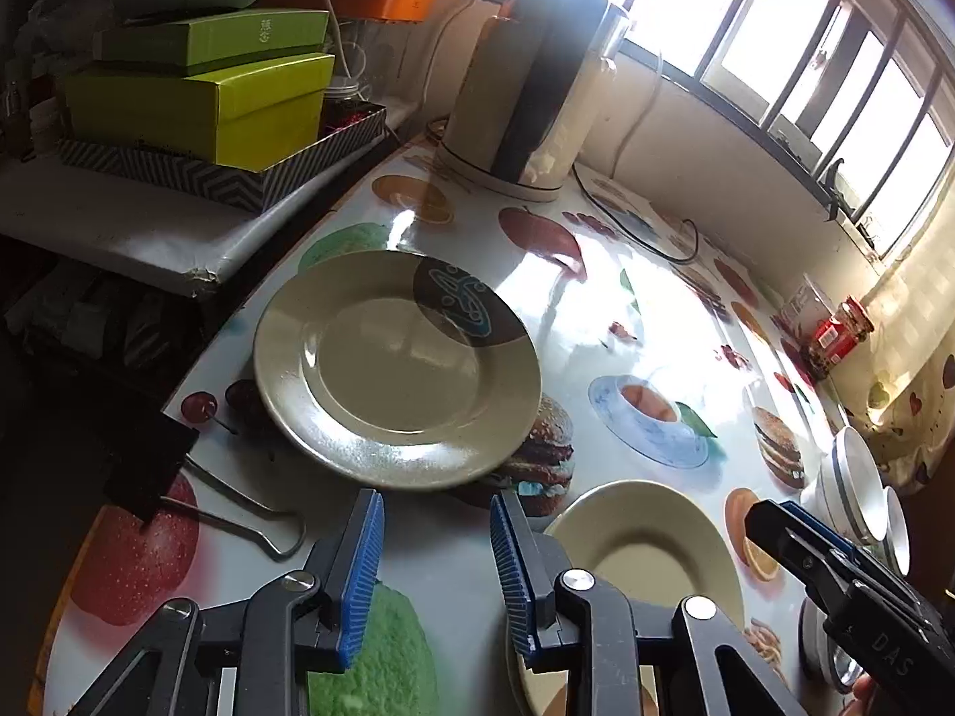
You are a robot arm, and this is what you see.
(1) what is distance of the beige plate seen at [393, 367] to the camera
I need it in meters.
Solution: 0.209m.
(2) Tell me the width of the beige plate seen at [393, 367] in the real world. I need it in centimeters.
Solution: Around 14.5cm across.
